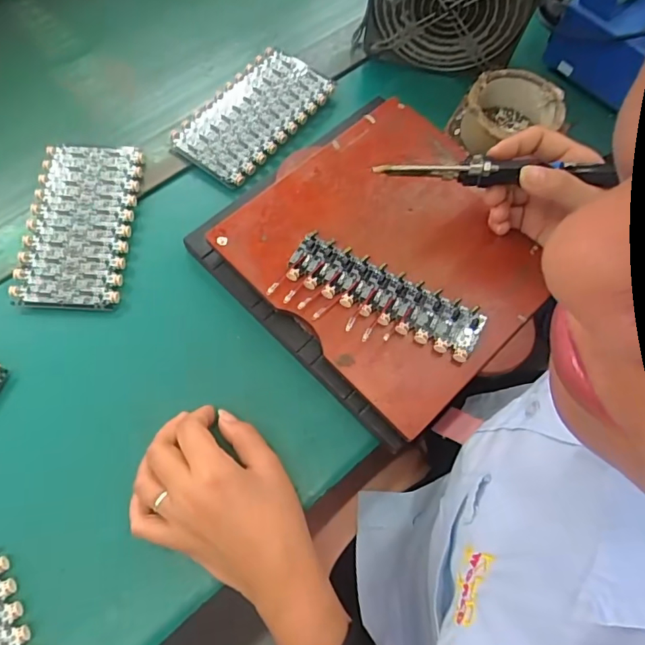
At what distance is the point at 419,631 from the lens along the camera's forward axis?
0.46 metres

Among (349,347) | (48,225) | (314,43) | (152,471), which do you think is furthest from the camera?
(314,43)

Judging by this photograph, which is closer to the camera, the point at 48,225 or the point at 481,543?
the point at 481,543

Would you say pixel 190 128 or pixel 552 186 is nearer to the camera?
pixel 552 186

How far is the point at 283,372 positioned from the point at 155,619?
0.19 m

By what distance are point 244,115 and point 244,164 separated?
0.204ft

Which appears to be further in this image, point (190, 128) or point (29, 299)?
point (190, 128)

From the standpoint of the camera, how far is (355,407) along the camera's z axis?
394 mm

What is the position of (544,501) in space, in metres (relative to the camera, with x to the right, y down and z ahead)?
(0.109, 0.088, 0.252)

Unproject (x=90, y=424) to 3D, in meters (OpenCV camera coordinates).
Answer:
(-0.180, 0.079, 0.399)

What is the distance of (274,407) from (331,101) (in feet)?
1.08

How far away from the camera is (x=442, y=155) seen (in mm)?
465

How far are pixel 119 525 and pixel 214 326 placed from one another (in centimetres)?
16.4

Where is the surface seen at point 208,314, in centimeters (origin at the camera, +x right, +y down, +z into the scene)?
(-9.7, -0.7, 43.4)

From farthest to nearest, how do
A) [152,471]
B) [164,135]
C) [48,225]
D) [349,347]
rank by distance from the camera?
[164,135]
[48,225]
[349,347]
[152,471]

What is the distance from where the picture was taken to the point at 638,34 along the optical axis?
479 mm

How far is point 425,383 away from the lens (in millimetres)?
384

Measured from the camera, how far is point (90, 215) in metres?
0.46

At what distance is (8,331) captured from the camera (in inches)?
16.39

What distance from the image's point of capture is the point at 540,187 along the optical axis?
356mm

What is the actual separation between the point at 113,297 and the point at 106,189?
10.8 centimetres

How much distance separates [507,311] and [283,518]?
23.1 centimetres

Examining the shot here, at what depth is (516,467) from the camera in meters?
0.28
